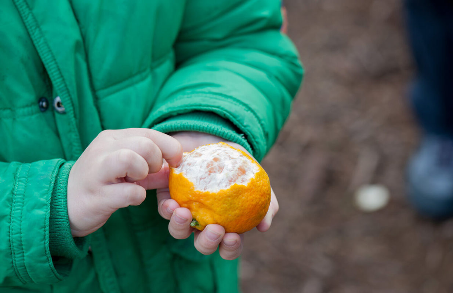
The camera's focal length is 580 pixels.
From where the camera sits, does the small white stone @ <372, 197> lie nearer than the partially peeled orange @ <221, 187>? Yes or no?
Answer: no
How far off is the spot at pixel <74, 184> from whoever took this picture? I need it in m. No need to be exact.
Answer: about 0.33 m
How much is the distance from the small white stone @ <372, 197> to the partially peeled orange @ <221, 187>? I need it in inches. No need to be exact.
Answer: about 18 in
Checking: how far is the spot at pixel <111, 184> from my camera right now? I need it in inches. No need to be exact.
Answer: about 13 in
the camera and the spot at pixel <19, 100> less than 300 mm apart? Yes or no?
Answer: no
